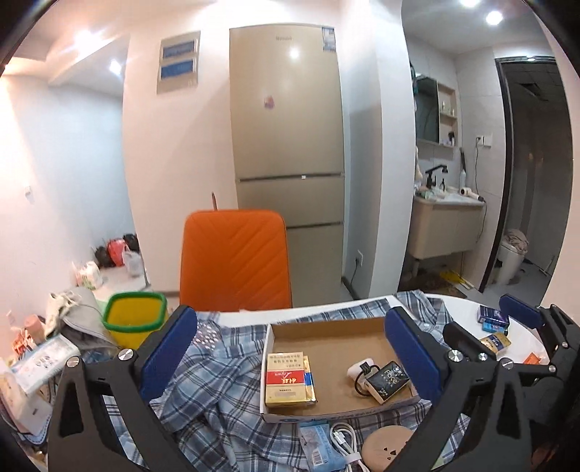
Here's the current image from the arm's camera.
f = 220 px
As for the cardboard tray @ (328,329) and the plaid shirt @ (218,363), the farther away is the cardboard tray.
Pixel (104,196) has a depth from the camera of 7.2 feet.
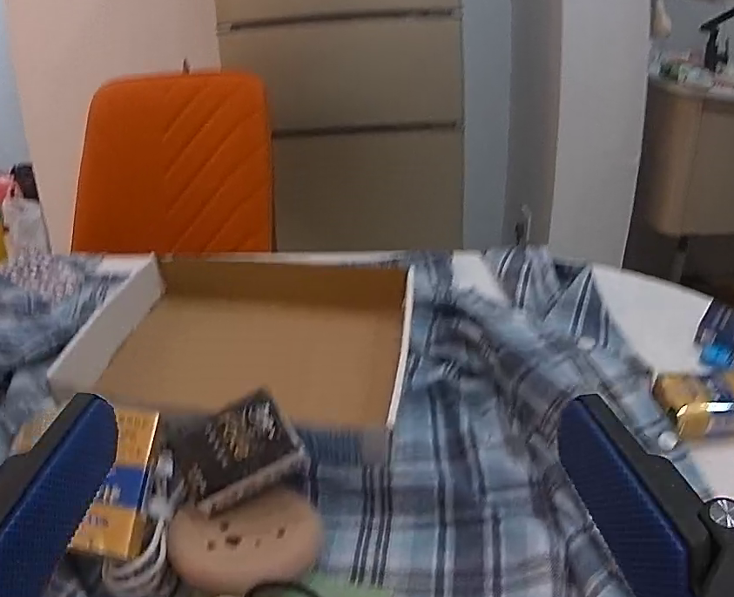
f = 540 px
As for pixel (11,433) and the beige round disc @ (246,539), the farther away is pixel (11,433).
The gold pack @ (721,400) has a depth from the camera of 1.0 feet.
